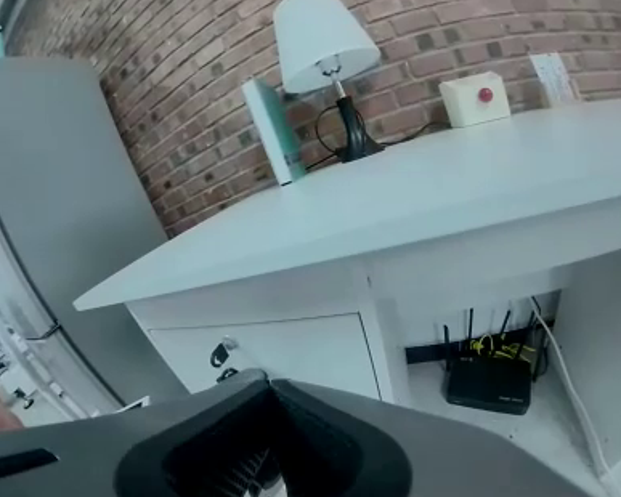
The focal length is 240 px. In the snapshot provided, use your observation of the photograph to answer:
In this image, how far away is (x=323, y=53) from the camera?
35.4cm

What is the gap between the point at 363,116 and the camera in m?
0.576

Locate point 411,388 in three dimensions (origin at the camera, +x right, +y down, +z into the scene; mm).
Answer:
(336, 445, 695)

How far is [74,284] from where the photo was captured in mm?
430

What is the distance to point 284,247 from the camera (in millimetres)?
116

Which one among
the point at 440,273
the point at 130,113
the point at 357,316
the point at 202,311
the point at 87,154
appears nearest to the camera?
the point at 440,273

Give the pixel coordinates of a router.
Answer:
(496, 375)

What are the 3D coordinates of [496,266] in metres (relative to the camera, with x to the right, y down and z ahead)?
(0.131, 0.012, 0.151)

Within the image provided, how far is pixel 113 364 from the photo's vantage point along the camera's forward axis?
46.7 centimetres

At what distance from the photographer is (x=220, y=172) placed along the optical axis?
706mm

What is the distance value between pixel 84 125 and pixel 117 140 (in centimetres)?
12.7

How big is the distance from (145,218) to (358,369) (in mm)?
796

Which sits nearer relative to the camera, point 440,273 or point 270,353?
point 440,273

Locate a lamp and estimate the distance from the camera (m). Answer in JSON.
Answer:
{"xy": [323, 45], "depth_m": 0.352}

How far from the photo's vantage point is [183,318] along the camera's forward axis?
0.244 metres

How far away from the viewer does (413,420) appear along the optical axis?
0.217 feet

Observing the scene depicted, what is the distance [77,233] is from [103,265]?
4.44 inches

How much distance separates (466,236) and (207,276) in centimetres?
16.3

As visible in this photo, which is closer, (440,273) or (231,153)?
(440,273)
